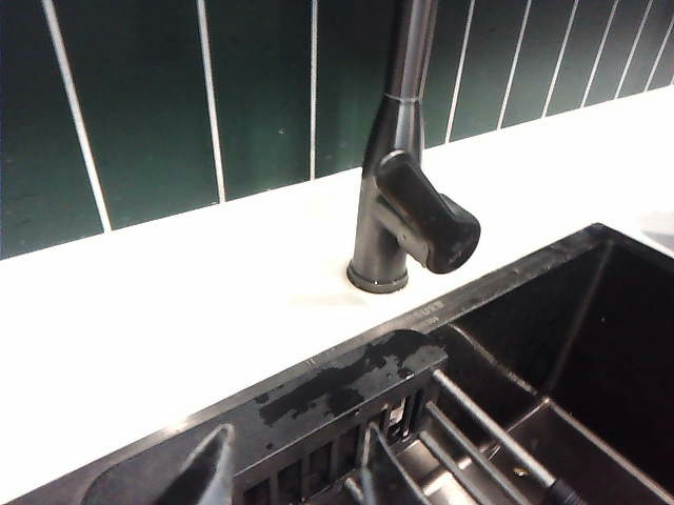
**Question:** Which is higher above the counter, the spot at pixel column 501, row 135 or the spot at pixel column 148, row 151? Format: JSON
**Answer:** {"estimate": "spot at pixel column 148, row 151"}

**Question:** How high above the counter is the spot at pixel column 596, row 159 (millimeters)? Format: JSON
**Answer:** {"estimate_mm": 0}

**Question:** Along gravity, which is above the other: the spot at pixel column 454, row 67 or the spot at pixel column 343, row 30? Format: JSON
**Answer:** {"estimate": "spot at pixel column 343, row 30"}

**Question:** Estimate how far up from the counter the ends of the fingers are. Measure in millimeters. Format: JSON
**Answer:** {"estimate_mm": 146}

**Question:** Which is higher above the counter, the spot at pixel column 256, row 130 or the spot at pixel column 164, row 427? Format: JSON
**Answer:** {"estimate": "spot at pixel column 256, row 130"}

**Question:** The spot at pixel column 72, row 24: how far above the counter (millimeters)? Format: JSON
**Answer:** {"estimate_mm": 175}

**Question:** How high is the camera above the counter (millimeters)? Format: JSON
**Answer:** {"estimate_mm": 233}

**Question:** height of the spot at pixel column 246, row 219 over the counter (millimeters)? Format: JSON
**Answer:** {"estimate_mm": 43}

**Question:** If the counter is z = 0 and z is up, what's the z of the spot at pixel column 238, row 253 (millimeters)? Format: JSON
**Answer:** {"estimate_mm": 16}

